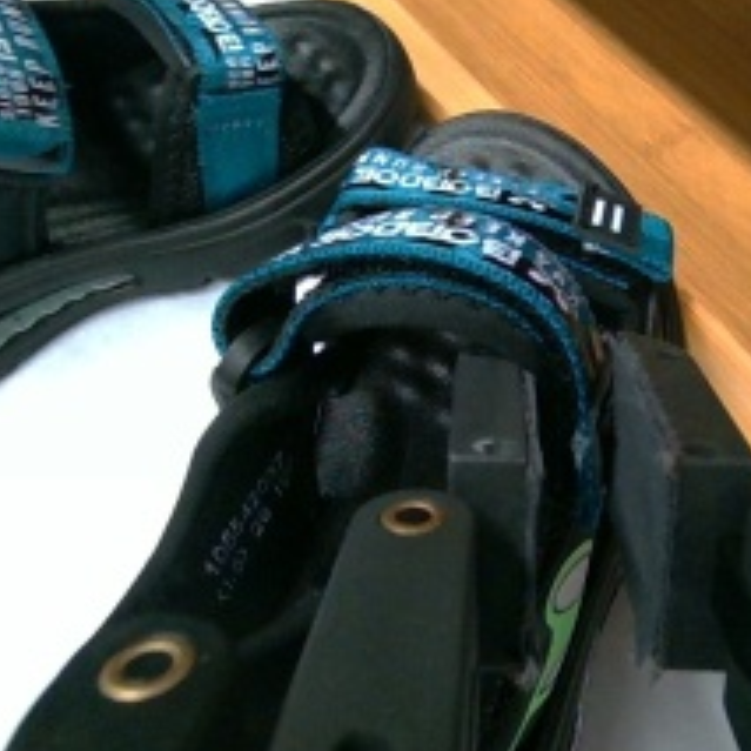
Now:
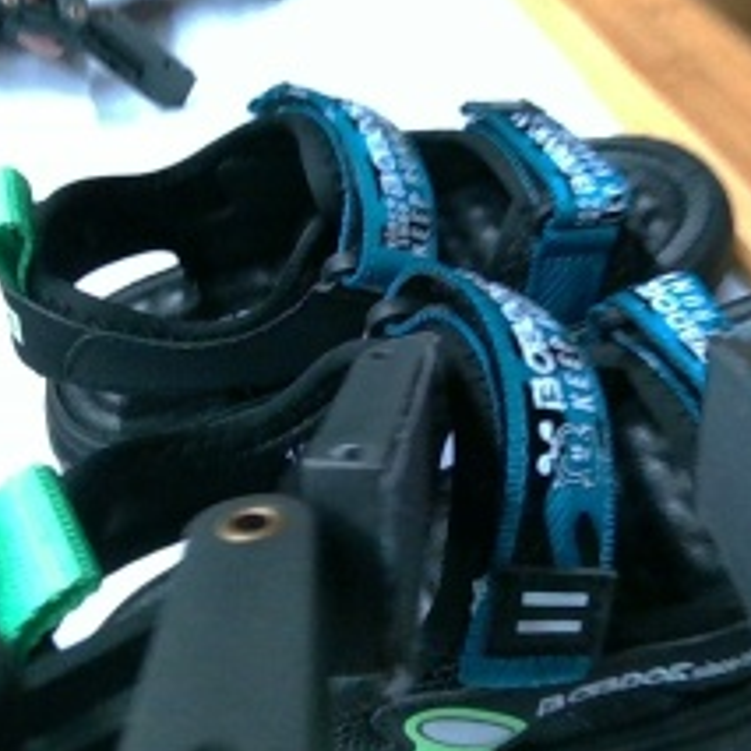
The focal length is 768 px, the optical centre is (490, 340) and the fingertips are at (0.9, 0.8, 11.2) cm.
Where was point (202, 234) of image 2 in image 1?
out of view
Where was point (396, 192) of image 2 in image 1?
[5, 56]
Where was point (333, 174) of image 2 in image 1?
out of view
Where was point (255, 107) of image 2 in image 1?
out of view
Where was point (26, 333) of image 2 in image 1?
out of view
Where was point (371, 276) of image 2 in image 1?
out of view
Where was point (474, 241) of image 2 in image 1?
[153, 120]
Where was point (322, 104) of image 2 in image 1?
out of view
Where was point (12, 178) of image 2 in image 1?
out of view
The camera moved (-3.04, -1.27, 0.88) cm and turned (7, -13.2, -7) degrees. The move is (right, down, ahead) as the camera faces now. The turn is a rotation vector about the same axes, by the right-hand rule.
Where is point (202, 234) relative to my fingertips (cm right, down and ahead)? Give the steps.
Same point in image 1: out of view, so can't triangulate
Depth by eye ≈ 20.5 cm
Right of the camera = (x − centre x) × depth / focal length = (202 − 490) × 20.5 / 768 = -7.7 cm
Down from the camera = (y − centre y) × depth / focal length = (234 − 340) × 20.5 / 768 = -2.8 cm
Offset = (right, down, depth) − fingertips = (-7.7, -2.8, 20.5) − (0.9, 0.8, 11.2) = (-8.6, -3.6, 9.3) cm
Would closing now pinch that exact spot? no
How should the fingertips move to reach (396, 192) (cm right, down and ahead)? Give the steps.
Same point in image 1: (5, 56)
Lens distortion: small
With the camera's turn undone = (5, 56) rotated by (-7, 13.2, 7) degrees = (263, 142)
Parallax in x = 263 − 396 = -133 px
Pixels from centre = 263 − 490 = -227 px
Depth = (focal length × move right − pixels from centre × move ahead) / parallax = (768 × (-3.04) − (-227) × 0.88) / (-133) = (-2334.72 − (-199.76)) / (-133) = -2134.96 / (-133) = 16.1 cm
Right of the camera = (x − centre x) × depth / focal length = (396 − 490) × 16.1 / 768 = -2.0 cm
Down from the camera = (y − centre y) × depth / focal length = (192 − 340) × 16.1 / 768 = -3.1 cm
Offset = (right, down, depth) − fingertips = (-2.0, -3.1, 16.1) − (0.9, 0.8, 11.2) = (-2.9, -3.9, 4.9) cm
Would closing now pinch that exact spot? no
